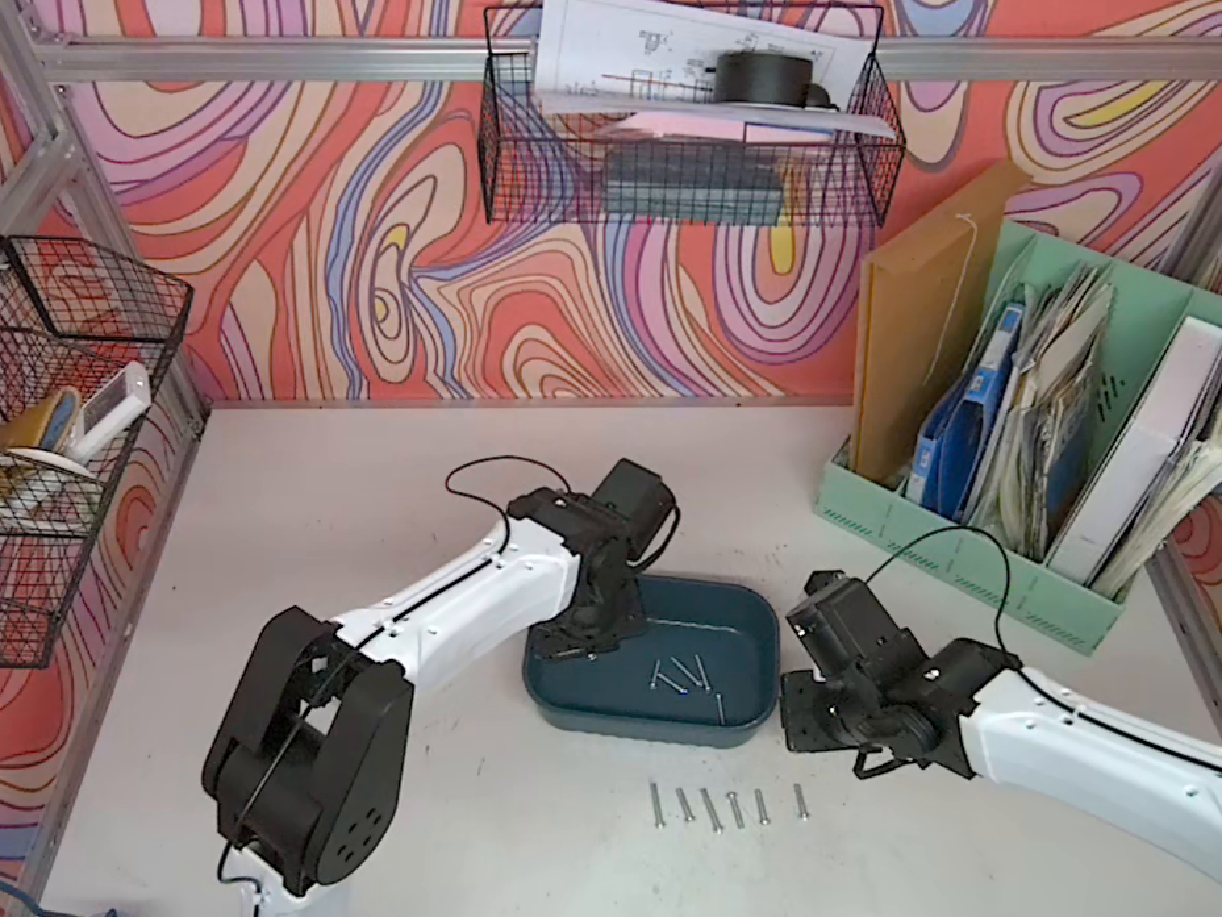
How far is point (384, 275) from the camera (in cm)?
112.2
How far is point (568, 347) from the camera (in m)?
1.216
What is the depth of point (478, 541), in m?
0.634
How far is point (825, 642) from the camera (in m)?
0.701
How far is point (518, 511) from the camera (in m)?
0.673
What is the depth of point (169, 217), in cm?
105.0
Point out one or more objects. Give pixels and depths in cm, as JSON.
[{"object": "blue folder", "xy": [950, 454], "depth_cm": 99.6}, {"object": "stack of papers in organizer", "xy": [1062, 315], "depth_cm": 95.1}, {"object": "brown cardboard folder", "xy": [917, 294], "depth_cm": 89.0}, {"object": "white binder", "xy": [1183, 388], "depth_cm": 87.3}, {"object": "green file organizer box", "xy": [1049, 426], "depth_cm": 91.2}]
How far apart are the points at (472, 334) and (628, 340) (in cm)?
19.2
